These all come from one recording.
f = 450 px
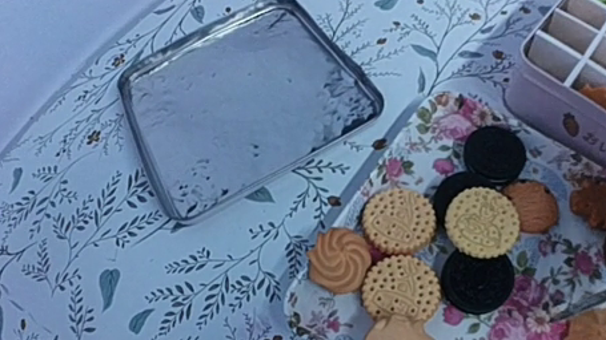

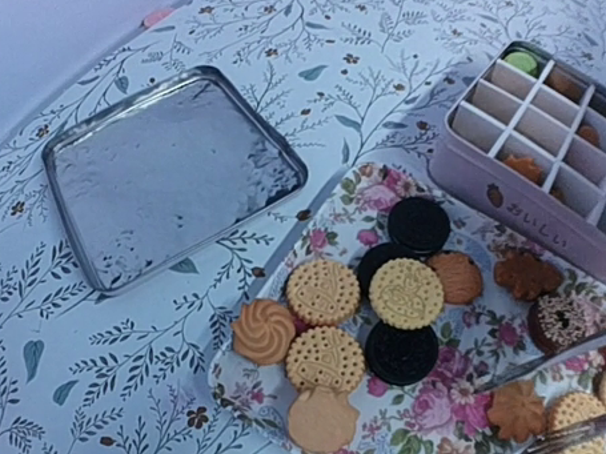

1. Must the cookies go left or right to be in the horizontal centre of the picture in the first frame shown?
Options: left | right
left
